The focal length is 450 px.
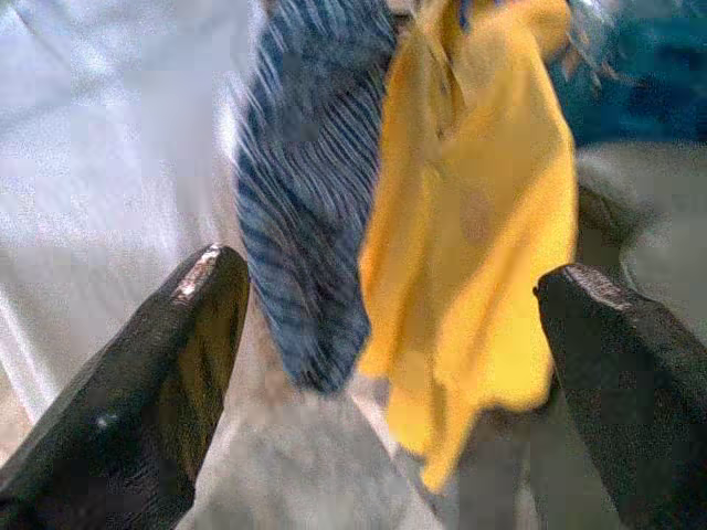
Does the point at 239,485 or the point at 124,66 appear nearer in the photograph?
the point at 124,66

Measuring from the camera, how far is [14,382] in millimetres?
449

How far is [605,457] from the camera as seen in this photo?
78mm

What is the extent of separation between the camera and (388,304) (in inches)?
25.77

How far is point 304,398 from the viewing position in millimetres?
895

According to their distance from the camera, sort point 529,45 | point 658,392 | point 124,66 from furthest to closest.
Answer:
point 124,66 → point 529,45 → point 658,392

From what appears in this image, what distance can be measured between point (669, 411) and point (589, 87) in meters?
0.71

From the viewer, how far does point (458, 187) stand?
0.43m

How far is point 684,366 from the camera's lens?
0.207 ft

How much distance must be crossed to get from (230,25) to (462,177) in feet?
0.99

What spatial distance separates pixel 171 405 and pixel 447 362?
14.70 inches

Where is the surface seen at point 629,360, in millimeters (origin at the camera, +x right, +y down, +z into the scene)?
(44, 17, 71)

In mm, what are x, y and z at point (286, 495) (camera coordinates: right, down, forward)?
(-113, 411, 760)

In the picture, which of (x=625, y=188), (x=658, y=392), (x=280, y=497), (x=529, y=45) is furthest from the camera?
(x=280, y=497)

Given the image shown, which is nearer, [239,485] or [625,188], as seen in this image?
[625,188]

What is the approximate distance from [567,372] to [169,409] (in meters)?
0.07

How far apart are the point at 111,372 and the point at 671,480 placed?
8.0cm

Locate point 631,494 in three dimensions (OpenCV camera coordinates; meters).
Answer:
(0.045, 0.039, 0.072)

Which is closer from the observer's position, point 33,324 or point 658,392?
point 658,392

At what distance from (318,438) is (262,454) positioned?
0.11m

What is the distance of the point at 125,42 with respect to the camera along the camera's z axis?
1.367ft

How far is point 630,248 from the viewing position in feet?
1.61

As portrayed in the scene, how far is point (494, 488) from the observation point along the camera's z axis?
78.7 centimetres
